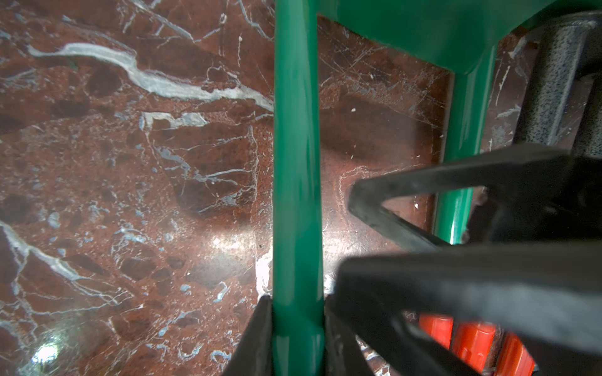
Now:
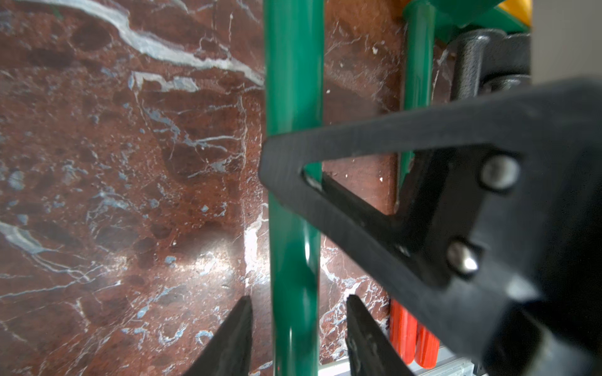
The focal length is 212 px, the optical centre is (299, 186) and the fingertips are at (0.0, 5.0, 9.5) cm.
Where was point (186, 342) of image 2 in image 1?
[202, 358]
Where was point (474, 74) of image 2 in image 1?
[564, 75]
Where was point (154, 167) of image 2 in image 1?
[167, 203]
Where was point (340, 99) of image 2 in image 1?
[368, 118]
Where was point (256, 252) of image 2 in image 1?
[267, 282]
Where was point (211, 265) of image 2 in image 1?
[224, 293]
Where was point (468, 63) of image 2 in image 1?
[557, 60]
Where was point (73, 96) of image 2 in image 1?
[92, 142]
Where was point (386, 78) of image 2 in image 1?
[431, 85]
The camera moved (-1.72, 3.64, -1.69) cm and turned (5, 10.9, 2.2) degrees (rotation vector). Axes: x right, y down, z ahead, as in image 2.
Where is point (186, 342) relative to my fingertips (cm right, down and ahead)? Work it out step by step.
In image 1: (202, 358)
Lens distortion: small
With the camera's turn undone = (202, 358) rotated by (-5, -10.9, -2.2) degrees = (145, 421)
Parallax in y = 421 - 342 = 79 px
Pixels from centre = 421 - 186 = 235 px
Depth = (focal length · move down - pixels from centre · move ahead) / parallax = (212 · 3.64 - 235 · (-1.69)) / 79 = (771.68 - (-397.15)) / 79 = 1168.83 / 79 = 14.8 cm
Right of the camera ≈ -8.0 cm
Down from the camera ≈ 10.2 cm
From the fingertips = (right, down, depth) - fingertips = (-8.0, 10.2, 14.8) - (0.0, 5.0, 9.5) = (-8.0, 5.2, 5.3) cm
Would the fingertips close on that exact spot? no
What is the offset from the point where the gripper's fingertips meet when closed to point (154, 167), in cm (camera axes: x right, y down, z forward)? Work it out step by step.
In image 1: (167, 203)
Lens distortion: small
With the camera's turn undone = (167, 203) rotated by (-5, -10.9, -2.2) degrees = (102, 233)
Parallax in y = 233 - 167 = 66 px
Pixels from centre = 233 - 186 = 47 px
Depth = (focal length · move down - pixels from centre · move ahead) / parallax = (212 · 3.64 - 47 · (-1.69)) / 66 = (771.68 - (-79.43)) / 66 = 851.11 / 66 = 12.9 cm
Right of the camera = (x - centre x) · depth / focal length = (154 - 299) · 12.9 / 212 = -8.8 cm
Down from the camera = (y - centre y) · depth / focal length = (167 - 186) · 12.9 / 212 = -1.2 cm
From the fingertips = (right, down, depth) - fingertips = (-8.8, -1.2, 12.9) - (0.0, 5.0, 9.5) = (-8.8, -6.2, 3.4) cm
Would the fingertips close on that exact spot? no
